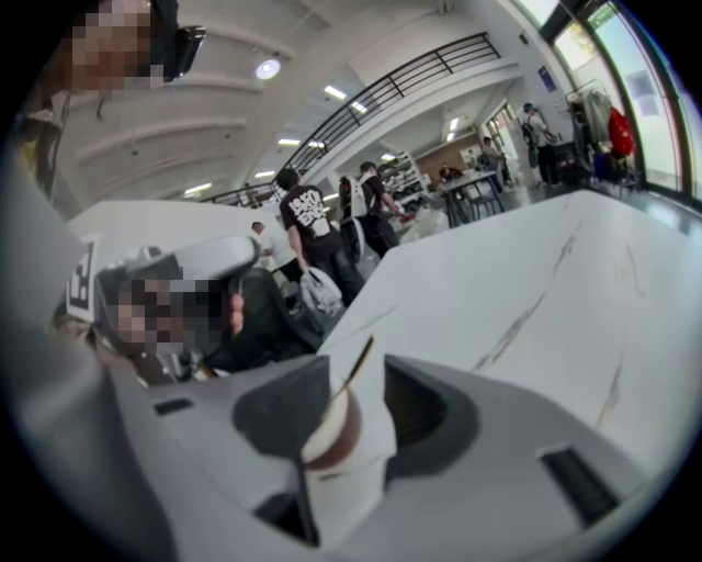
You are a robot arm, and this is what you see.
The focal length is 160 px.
The distance from the camera to the spot at (381, 383) is 17 cm.
The distance from the camera to the spot at (374, 422) is 13 cm.
The distance from the camera to the spot at (270, 136) is 418 cm.
The distance from the camera to the spot at (233, 197) is 454 cm.
The distance from the camera to the spot at (462, 363) is 14 cm.
The distance from the camera to the spot at (325, 139) is 413 cm.
The direct distance between the spot at (381, 383) and the spot at (462, 363) works out to 9 cm.
